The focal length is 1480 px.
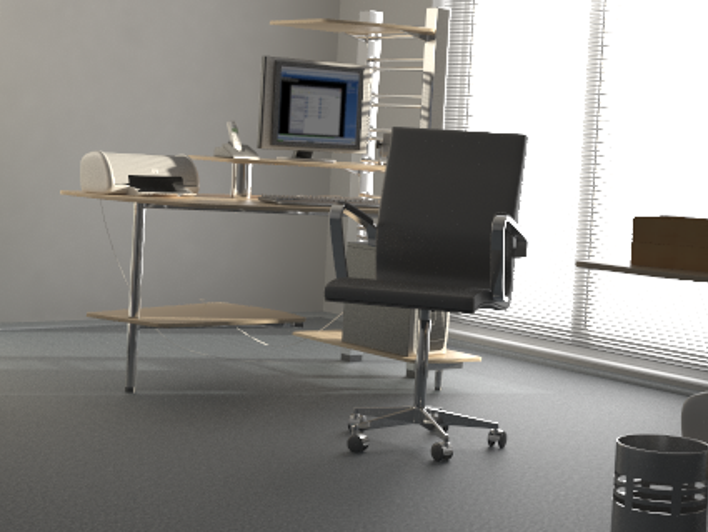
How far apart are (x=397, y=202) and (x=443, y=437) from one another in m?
0.88

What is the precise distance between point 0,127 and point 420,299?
3189mm

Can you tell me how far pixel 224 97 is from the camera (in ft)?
25.4

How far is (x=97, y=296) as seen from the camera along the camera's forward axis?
7440 millimetres

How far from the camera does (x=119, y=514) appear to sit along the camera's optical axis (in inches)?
153

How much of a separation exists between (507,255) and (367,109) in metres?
1.52

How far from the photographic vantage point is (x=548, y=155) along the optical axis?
22.7ft

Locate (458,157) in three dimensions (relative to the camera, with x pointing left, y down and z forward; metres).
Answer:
(-0.36, -0.37, 5.09)

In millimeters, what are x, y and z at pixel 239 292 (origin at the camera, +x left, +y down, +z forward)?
(605, 138, 7929)

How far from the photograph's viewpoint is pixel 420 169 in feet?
16.8

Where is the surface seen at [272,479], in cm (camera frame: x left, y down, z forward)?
(23, 61, 433)

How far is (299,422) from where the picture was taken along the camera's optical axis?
520cm

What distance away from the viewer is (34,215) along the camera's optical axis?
23.6 ft

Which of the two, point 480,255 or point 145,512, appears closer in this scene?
point 145,512

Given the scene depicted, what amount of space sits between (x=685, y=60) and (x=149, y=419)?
2868 mm

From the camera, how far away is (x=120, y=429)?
16.2 feet

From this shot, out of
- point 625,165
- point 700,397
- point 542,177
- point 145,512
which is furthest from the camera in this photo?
point 542,177

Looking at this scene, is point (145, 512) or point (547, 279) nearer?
point (145, 512)

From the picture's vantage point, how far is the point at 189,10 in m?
7.57

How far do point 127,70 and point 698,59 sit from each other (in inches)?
113

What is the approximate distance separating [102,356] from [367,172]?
4.57 feet

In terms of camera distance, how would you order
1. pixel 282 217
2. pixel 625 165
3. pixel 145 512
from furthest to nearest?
pixel 282 217 > pixel 625 165 > pixel 145 512

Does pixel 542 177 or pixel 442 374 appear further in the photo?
pixel 542 177
